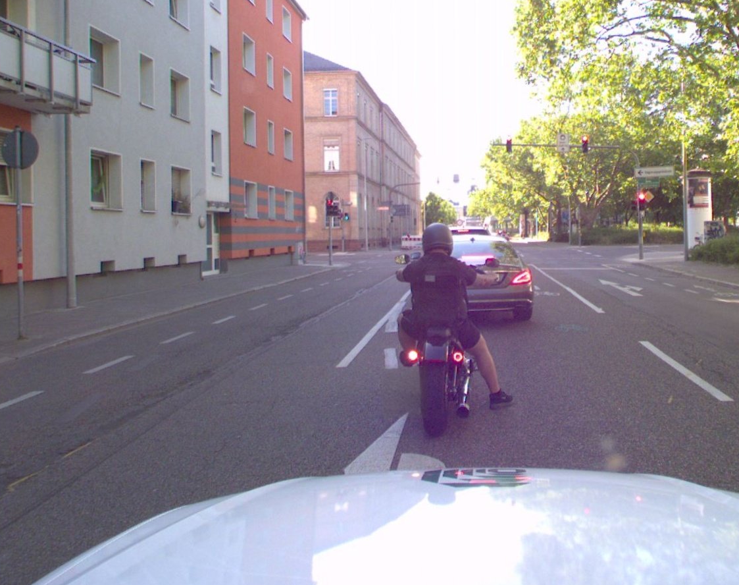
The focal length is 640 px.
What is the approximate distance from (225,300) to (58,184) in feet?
14.4

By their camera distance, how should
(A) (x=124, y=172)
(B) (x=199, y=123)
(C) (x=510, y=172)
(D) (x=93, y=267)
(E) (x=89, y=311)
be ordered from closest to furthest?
1. (E) (x=89, y=311)
2. (D) (x=93, y=267)
3. (A) (x=124, y=172)
4. (B) (x=199, y=123)
5. (C) (x=510, y=172)

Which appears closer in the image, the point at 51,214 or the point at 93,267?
the point at 51,214

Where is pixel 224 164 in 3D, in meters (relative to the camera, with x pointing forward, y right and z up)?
(22.62, -4.81, 4.43)

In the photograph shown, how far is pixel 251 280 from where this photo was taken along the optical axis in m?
21.6

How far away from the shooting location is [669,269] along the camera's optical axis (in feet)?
69.8

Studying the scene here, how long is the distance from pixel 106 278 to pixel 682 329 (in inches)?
509

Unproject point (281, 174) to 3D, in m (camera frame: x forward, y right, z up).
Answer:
(28.74, -3.66, 5.20)

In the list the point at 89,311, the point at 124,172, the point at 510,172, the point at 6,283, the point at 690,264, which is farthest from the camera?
the point at 510,172

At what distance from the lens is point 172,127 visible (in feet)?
61.6

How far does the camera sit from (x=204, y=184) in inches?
821

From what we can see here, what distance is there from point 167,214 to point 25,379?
443 inches

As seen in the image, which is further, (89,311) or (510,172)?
(510,172)

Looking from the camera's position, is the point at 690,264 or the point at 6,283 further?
the point at 690,264

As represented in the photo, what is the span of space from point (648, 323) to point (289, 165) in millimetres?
22540

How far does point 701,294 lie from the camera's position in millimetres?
13842

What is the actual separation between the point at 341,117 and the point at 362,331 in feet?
134

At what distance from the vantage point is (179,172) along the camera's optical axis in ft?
65.2

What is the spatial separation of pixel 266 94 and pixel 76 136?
513 inches

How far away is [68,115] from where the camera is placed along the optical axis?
13.9 meters

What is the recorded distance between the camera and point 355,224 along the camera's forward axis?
49.0 metres

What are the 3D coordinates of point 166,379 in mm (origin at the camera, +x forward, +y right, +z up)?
(7655, -2166, -906)

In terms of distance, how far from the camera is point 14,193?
1330 cm
